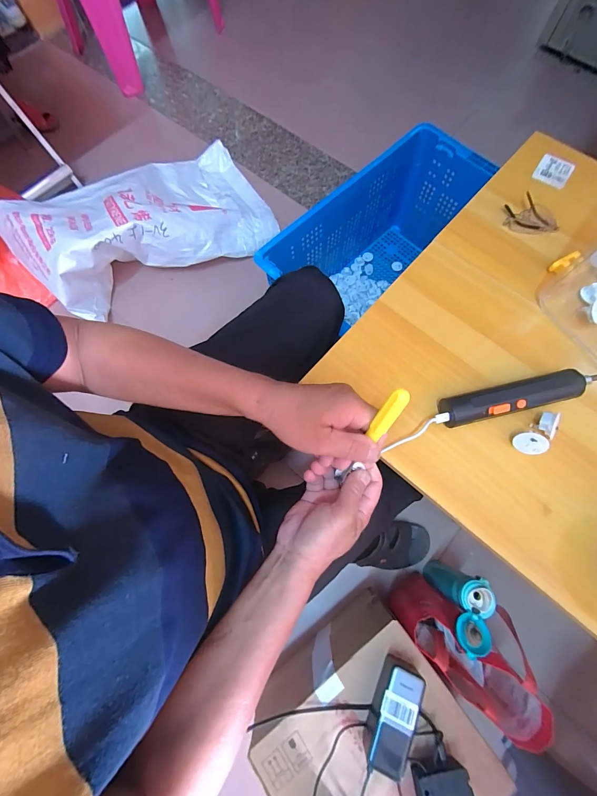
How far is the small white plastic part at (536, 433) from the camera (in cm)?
37.4
